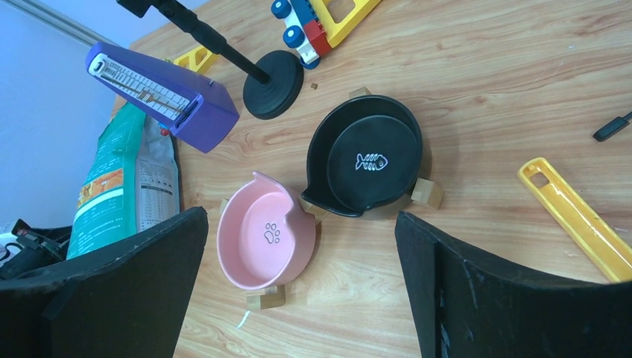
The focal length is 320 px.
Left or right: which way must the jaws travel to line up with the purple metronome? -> left
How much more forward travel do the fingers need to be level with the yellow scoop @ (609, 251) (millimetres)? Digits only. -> 24
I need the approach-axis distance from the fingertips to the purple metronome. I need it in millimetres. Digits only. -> 308
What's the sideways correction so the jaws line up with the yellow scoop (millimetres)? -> right by 220
